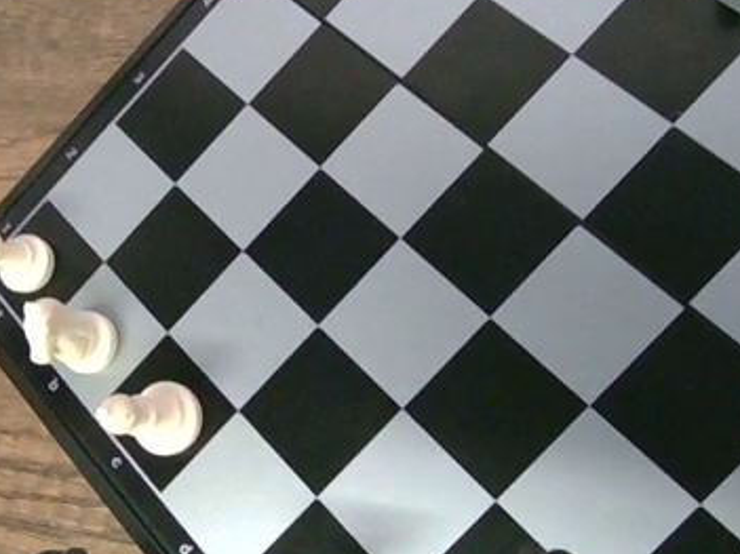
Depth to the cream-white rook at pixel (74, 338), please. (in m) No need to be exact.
0.22
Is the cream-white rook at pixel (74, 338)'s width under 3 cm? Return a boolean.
true
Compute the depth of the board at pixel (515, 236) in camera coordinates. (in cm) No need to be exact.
21
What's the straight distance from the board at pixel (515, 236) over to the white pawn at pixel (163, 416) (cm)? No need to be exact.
10
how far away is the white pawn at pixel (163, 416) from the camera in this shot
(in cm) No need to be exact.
21
